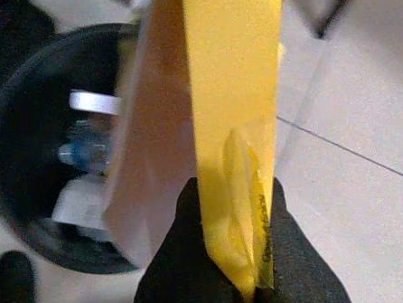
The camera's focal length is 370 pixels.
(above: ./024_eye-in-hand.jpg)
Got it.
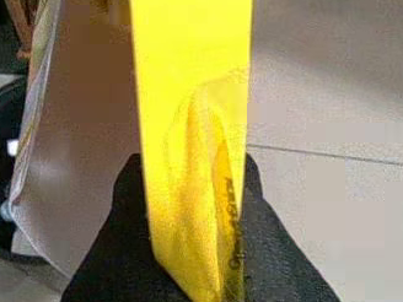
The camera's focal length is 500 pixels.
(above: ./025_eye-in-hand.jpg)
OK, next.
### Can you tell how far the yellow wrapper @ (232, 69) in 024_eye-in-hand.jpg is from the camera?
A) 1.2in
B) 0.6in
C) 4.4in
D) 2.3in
D

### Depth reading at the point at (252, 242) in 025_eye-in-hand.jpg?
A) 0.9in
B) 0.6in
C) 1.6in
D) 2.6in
D

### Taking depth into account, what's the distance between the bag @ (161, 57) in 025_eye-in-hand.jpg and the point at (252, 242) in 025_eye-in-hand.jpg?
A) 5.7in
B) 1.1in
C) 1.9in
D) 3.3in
B

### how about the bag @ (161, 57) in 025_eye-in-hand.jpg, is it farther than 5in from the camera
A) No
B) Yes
A

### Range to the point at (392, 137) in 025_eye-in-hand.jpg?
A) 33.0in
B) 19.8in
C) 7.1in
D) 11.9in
A

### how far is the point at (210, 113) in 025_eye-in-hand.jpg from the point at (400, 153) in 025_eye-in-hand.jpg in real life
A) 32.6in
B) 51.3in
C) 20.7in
A

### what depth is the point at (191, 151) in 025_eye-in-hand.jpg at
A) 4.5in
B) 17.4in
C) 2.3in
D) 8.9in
C

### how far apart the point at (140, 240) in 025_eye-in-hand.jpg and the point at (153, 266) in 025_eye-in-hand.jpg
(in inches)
0.2in

